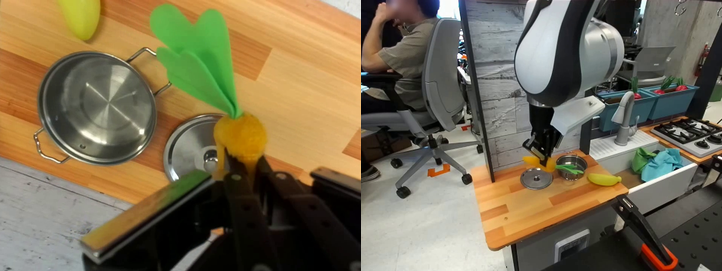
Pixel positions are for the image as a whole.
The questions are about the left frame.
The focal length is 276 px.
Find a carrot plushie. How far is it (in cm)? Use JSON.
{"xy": [242, 136], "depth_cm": 15.3}
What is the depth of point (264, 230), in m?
0.08
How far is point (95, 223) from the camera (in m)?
0.26
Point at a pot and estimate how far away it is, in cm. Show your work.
Pixel: (109, 101)
Edges: (99, 165), (106, 53)
Apparent size = √((106 − 99)² + (165 − 53)²) = 112 px
Real size ≈ 10.1 cm
Distance = focal length × real size ÷ apparent size = 276 × 10.1 ÷ 112 = 24.9 cm
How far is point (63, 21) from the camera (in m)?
0.24
